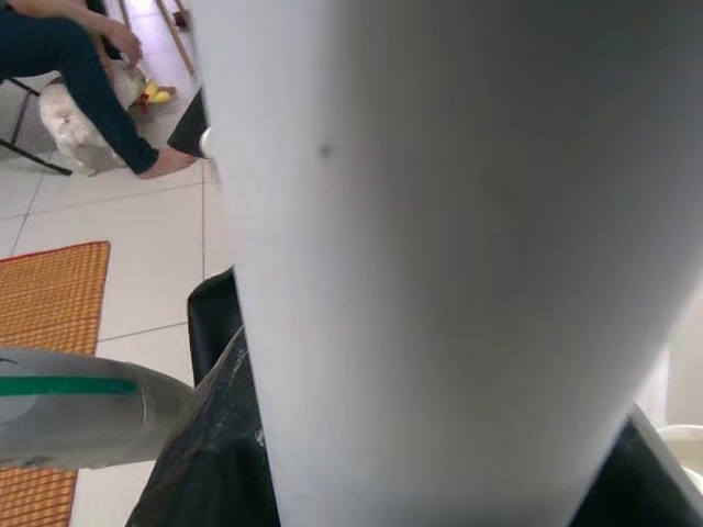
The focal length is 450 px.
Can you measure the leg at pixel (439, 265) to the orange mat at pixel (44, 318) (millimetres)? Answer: around 1308 mm
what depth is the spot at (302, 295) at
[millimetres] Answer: around 51 mm
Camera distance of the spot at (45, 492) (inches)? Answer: around 33.8 in
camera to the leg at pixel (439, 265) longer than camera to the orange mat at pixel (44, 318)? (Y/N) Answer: N
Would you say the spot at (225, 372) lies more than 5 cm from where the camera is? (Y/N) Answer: Y
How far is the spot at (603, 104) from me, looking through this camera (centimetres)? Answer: around 4.0 cm
